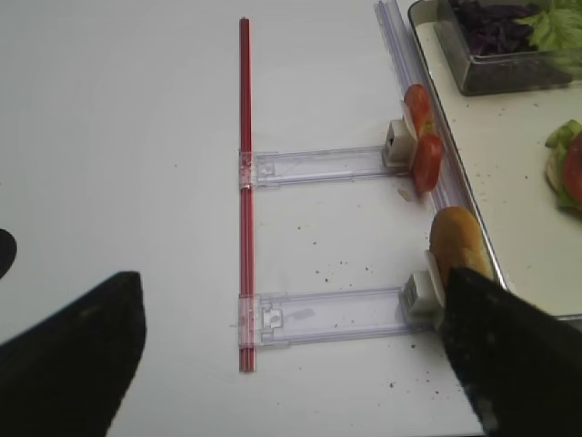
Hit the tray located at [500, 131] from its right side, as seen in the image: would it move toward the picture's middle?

yes

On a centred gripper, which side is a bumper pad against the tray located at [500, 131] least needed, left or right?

left

